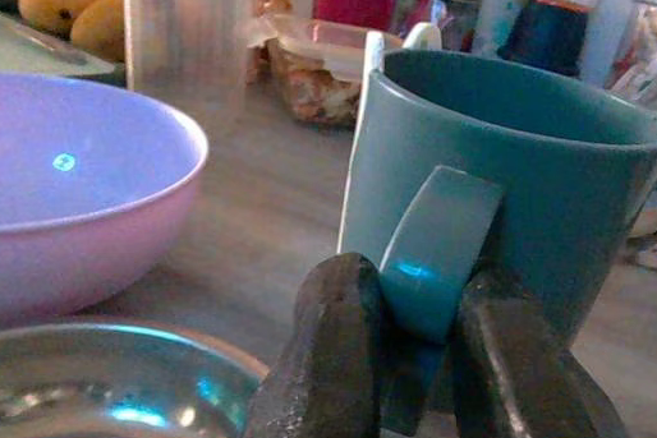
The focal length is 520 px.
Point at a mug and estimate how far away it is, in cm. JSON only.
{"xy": [511, 164], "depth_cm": 10.4}
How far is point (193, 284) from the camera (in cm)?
22.6
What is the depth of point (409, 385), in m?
0.093
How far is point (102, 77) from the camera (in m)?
0.396
